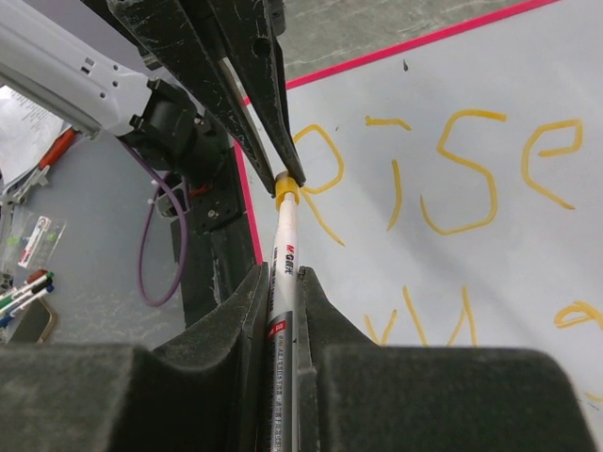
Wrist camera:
Compare the white marker pen at x=285, y=249 with the point at x=344, y=122: which one is closer to the camera? Reply in plain English. Of the two, the white marker pen at x=285, y=249 and the point at x=344, y=122, the one nearest the camera is the white marker pen at x=285, y=249.
Estimate the true distance between the point at x=192, y=402 and the white marker pen at x=285, y=249. Reply in plain English. Taking depth into account, the point at x=192, y=402 and the white marker pen at x=285, y=249 are 4.1 in apart.
How distant is the point at x=461, y=185 from the point at x=344, y=158? Reply in plain English. A straight line from the point at x=344, y=158 to the point at x=461, y=185 would be 3.2 in long.
Taking 7 in as the threshold, is the point at x=344, y=158 beyond it from the camera? (yes/no) Yes
Estimate the camera's range to the point at x=248, y=358. Reply in plain English. The point at x=248, y=358 sits 3.5 in from the camera.
does the point at x=192, y=402 sit further than 1 in away from the lens
(yes/no) Yes
Please report the distance between the lens and the point at x=31, y=235. Reply in plain English. In camera coordinates, the point at x=31, y=235 has a depth of 29.2 in.
Of the point at x=155, y=135 and the point at x=461, y=185, which has the smaller depth? Reply in plain English. Of the point at x=461, y=185 and the point at x=155, y=135, the one nearer the lens is the point at x=461, y=185.
